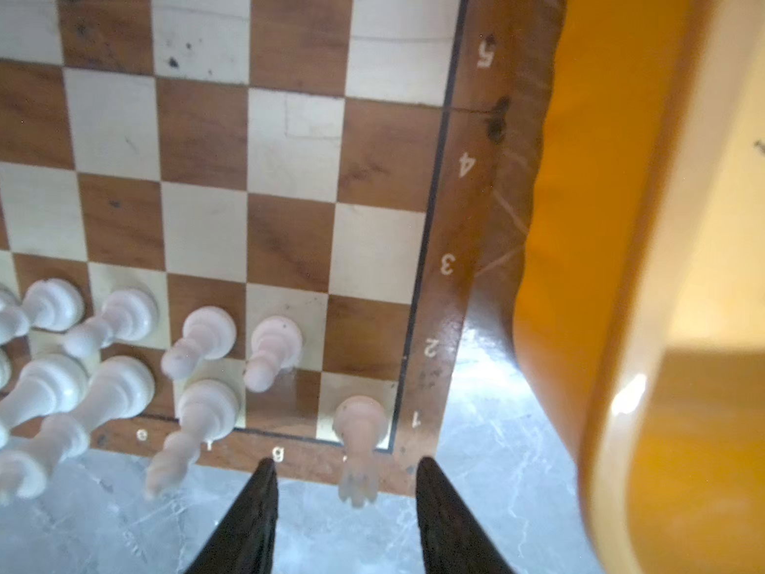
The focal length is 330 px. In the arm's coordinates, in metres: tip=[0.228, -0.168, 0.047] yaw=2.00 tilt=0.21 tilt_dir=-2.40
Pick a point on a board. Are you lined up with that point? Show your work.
Board: pixel (246, 156)
Spot straight below the gripper: (345, 480)
Error right in the image ≈ -0.029 m
Error up in the image ≈ 0.084 m
Image right, in the arm's axes = (cos(yaw), sin(yaw)) = (cos(2.00), sin(2.00)) = (-0.416, 0.909)
Image up, in the arm's axes = (-sin(yaw), cos(yaw)) = (-0.909, -0.416)
Move = error right * image right + error up * image up = -0.029 * (-0.416, 0.909) + 0.084 * (-0.909, -0.416) = (-0.064, -0.061) m
Target = tip + move = (0.228, -0.168) + (-0.064, -0.061) = (0.164, -0.229) m
Distance to move = sqrt((-0.064)^2 + (-0.061)^2) = 0.088 m
Lined up (within 0.02 m)? 0.088 >= 0.02, so no
